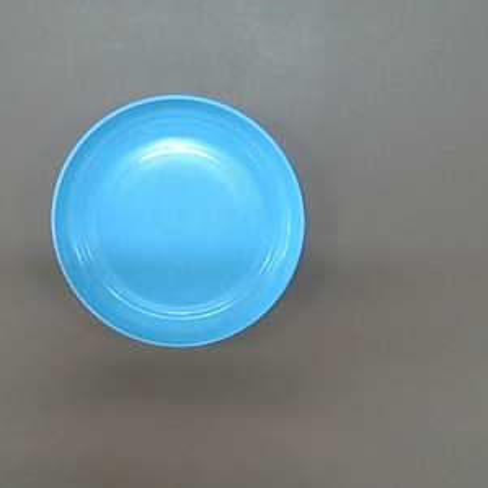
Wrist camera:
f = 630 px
How wide should I open the fingers to get around the blue plate? Answer in inches. 7.7
From this vantage point, how far off is the blue plate? Answer in inches. 20.0
